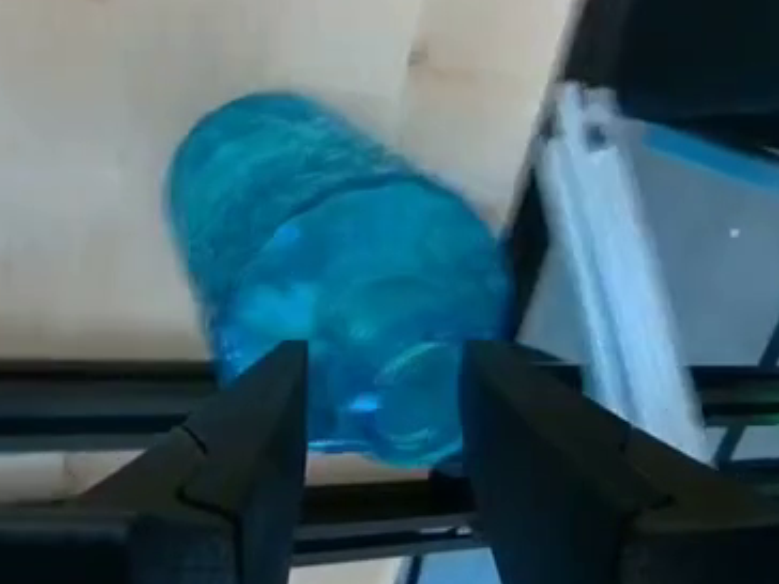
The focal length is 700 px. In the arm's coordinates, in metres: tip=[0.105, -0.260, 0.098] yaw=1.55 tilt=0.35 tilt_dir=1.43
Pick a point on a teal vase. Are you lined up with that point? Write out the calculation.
Teal vase: pixel (337, 279)
Going straight down, the gripper lands at: (375, 351)
Gap right in the picture: about -0.001 m
Gap up in the picture: about 0.007 m
Picture right, in the arm's axes = (cos(yaw), sin(yaw)) = (cos(1.55), sin(1.55)) = (0.021, 1.000)
Picture up, in the arm's axes = (-sin(yaw), cos(yaw)) = (-1.000, 0.021)
Move = gap right * picture right + gap up * picture up = -0.001 * (0.021, 1.000) + 0.007 * (-1.000, 0.021) = (-0.007, -0.001) m
New position = tip + move = (0.105, -0.260) + (-0.007, -0.001) = (0.098, -0.261) m
Length of the move = sqrt((-0.007)^2 + (-0.001)^2) = 0.007 m
Lined up (within 0.02 m)? 0.007 < 0.02, so yes
